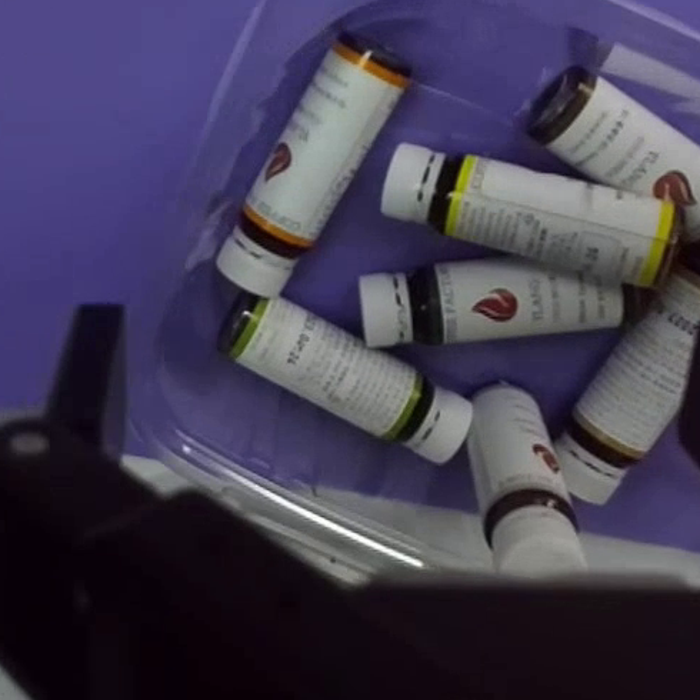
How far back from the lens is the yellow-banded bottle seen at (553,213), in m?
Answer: From the lens, the yellow-banded bottle seen at (553,213) is about 0.281 metres away.
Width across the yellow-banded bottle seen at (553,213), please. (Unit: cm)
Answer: The real width of the yellow-banded bottle seen at (553,213) is roughly 2.3 centimetres.
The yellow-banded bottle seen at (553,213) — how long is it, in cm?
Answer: Based on the photo, the length of the yellow-banded bottle seen at (553,213) is estimated at 7.8 centimetres.
